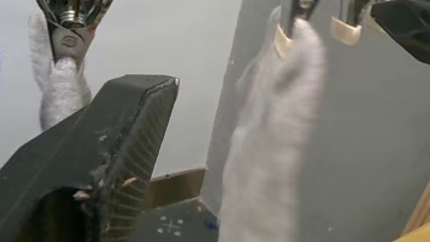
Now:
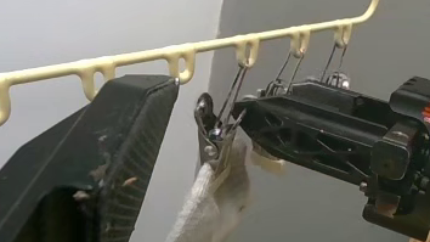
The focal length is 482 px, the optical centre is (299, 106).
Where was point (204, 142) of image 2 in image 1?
moved
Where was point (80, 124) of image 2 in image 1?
on the gripper
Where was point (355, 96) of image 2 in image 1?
moved
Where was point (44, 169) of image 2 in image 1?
on the gripper
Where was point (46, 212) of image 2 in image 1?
on the gripper
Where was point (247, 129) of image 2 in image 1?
moved
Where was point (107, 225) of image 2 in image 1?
on the gripper
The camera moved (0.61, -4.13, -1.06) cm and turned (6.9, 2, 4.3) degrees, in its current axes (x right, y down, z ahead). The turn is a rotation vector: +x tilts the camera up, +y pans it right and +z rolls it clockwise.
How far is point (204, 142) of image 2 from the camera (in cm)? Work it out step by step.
Match in image 1: it moved, so can't triangulate
Depth by eye ≈ 18.4 cm
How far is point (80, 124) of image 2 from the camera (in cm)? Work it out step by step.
Match in image 1: it moves with the camera, so can't triangulate
Depth by eye ≈ 7.3 cm
